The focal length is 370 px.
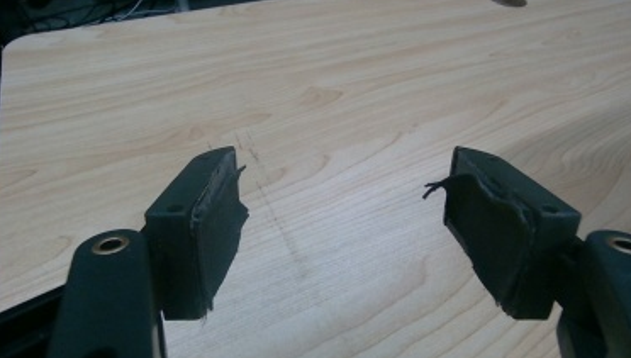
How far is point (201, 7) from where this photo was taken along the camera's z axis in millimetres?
1665

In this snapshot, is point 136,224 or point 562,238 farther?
point 136,224

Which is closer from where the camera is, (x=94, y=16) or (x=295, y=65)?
(x=295, y=65)

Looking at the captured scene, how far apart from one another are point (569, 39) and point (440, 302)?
0.369m

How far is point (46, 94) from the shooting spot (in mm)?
284

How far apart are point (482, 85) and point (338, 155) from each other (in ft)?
0.548

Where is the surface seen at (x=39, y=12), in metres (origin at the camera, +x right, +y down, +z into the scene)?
(-1.198, -0.723, 1.582)

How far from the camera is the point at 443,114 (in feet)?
0.990

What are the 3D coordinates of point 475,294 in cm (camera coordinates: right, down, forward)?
(8.9, 6.4, 20.2)

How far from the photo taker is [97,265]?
65mm

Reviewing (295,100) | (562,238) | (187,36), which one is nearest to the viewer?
(562,238)

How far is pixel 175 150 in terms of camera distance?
256 mm

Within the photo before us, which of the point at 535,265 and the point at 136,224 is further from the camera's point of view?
the point at 136,224

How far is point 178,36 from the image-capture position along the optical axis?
0.350 m

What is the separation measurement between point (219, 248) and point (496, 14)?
0.466 m

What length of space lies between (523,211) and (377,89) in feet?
0.844

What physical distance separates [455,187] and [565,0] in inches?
20.38

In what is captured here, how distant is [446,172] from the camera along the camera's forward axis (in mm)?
261

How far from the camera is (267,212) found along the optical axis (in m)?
0.227

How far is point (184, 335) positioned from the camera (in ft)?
0.585

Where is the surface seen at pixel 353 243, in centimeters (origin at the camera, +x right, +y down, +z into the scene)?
(2.3, 3.8, 21.8)

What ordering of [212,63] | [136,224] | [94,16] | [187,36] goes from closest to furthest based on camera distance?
1. [136,224]
2. [212,63]
3. [187,36]
4. [94,16]

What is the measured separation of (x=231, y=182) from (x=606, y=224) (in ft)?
0.848
